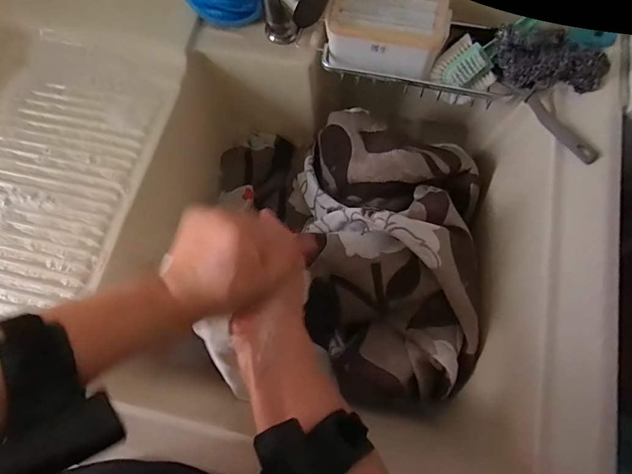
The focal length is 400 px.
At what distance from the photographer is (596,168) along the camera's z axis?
1.310 feet

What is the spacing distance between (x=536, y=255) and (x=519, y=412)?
15.2 cm

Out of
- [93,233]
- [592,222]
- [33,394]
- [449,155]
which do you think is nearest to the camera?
[33,394]

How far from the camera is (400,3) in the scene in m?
0.445

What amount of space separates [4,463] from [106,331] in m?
0.082

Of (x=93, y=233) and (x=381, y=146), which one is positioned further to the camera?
(x=381, y=146)

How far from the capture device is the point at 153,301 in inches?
11.07

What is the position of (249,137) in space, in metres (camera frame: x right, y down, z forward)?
(-0.105, -0.155, 0.628)

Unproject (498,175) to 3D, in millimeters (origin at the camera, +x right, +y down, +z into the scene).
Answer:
(235, -80, 518)

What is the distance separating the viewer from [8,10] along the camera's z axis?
51.0cm

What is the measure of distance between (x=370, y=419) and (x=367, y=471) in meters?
0.321

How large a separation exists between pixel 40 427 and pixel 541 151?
496 mm

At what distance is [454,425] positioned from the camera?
19.26 inches

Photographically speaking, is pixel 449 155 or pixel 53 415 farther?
pixel 449 155

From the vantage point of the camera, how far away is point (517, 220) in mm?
452

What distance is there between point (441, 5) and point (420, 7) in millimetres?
24

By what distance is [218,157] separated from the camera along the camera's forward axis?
62.3 cm

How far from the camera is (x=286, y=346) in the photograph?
0.318m

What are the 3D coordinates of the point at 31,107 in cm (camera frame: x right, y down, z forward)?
(-34.9, -15.9, 49.2)

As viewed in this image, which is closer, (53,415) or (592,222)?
(53,415)

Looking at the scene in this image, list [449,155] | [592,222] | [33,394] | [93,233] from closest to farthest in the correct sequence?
1. [33,394]
2. [592,222]
3. [93,233]
4. [449,155]

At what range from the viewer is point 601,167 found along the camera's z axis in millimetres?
397

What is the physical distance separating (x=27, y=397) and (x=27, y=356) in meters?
0.026
